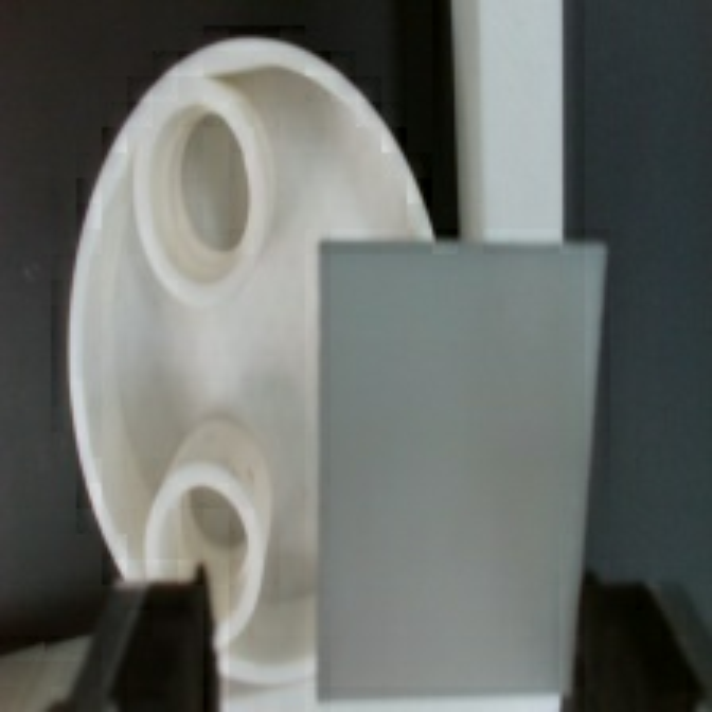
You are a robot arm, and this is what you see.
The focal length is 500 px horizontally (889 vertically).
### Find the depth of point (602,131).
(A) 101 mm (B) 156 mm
(B) 156 mm

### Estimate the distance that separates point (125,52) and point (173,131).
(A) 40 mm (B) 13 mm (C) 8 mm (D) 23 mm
(D) 23 mm

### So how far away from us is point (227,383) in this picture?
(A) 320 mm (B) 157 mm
(B) 157 mm

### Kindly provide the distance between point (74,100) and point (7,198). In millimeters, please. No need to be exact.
28 mm

